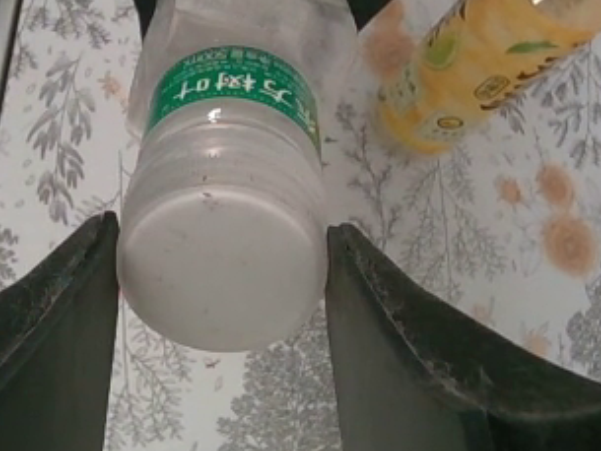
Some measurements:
The yellow bottle near (505, 34) appears at a camera distance of 38.4 cm.
Pixel (12, 276) appears at a camera distance of 41.9 cm.
Pixel (247, 79) appears at a camera distance of 16.2 cm.
Pixel (115, 20) appears at a camera distance of 48.2 cm.
Pixel (361, 434) appears at a camera distance of 11.6 cm.
Pixel (172, 186) appears at a camera distance of 13.4 cm.
As far as I can tell, pixel (148, 420) is 42.3 cm from the camera.
The depth of pixel (361, 211) is 50.1 cm.
